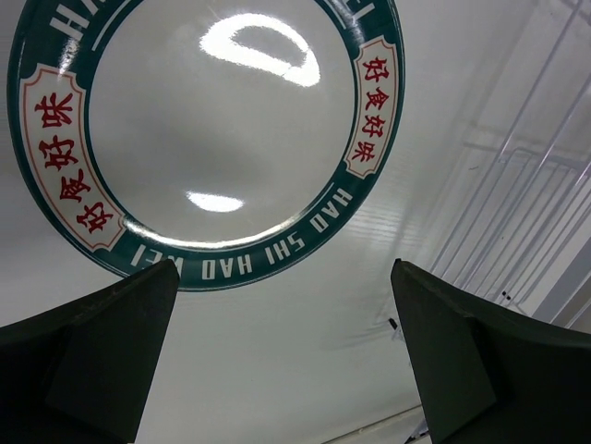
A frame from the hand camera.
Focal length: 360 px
- depth to the dark green-rimmed plate at x=212, y=129: 16.9 cm.
- the spot at pixel x=364, y=399 distance to camera: 45.6 cm.
- the spot at pixel x=49, y=164 range from camera: 13.3 cm.
- the spot at pixel x=266, y=87 camera distance: 17.1 cm.
- the spot at pixel x=525, y=21 z-depth: 24.3 cm.
- distance to the spot at pixel x=344, y=409 minus distance to the spot at pixel x=400, y=112: 24.2 cm.
